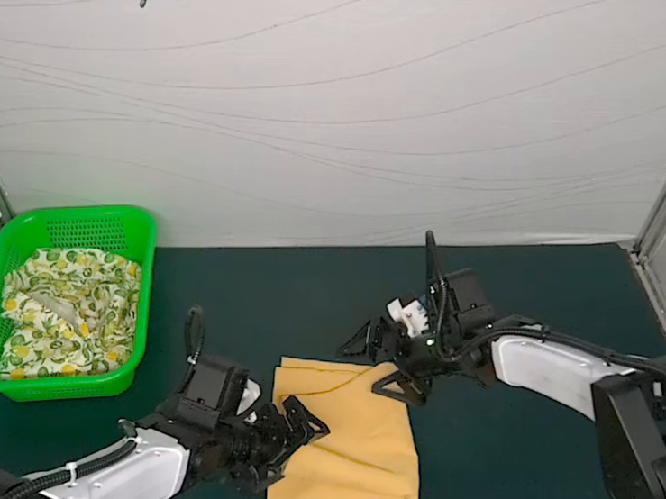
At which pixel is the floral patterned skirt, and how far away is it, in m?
(65, 312), 1.087 m
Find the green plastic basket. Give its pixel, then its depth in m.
(131, 233), 1.191 m
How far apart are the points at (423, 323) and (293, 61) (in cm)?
42.7
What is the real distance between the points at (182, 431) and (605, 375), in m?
0.412
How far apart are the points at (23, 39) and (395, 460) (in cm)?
80.5
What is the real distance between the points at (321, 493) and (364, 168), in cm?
56.1
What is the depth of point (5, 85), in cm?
100.2
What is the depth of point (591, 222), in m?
1.239
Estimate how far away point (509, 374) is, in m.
0.723
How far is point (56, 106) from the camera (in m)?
1.027
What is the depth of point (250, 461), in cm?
78.9
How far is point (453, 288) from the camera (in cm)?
81.7
